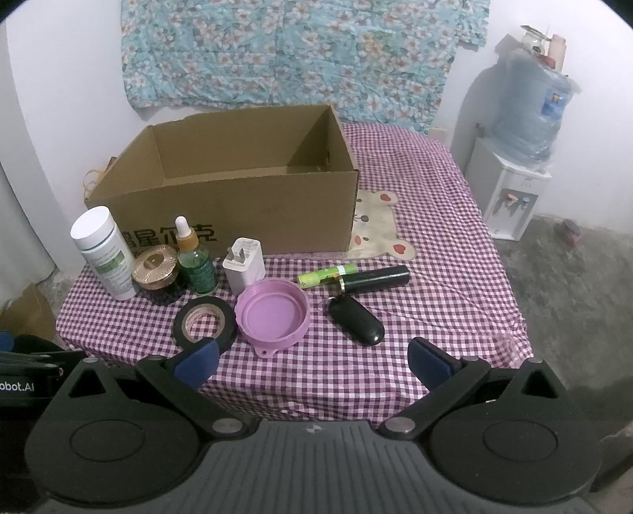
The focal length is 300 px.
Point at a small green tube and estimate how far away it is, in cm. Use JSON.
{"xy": [326, 274], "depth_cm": 30.7}
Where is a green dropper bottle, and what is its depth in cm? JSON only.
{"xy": [196, 260], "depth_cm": 26.8}
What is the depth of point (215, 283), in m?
0.30
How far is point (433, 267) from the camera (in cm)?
33.2
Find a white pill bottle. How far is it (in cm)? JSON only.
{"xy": [103, 252], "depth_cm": 24.2}
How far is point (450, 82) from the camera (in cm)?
83.8
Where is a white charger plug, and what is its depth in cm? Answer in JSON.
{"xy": [245, 265], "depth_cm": 27.2}
